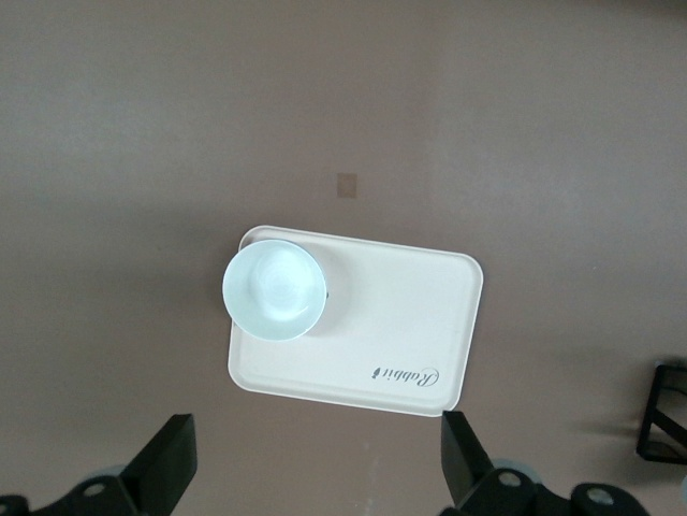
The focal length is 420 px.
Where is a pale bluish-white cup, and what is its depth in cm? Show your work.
Location: (276, 291)
Endpoints: (222, 289), (325, 289)
Size in pixels = 325 - 222 = 103 px
Real size ≈ 11.8 cm
Distance = focal length * real size / size in pixels = 420 * 11.8 / 103 = 48.1 cm
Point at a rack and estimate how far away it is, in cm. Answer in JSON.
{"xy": [666, 413], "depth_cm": 55.0}
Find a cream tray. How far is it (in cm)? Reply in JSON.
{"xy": [428, 312], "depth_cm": 53.5}
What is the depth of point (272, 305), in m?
0.52
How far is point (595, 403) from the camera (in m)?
0.55
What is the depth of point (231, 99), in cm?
49.8
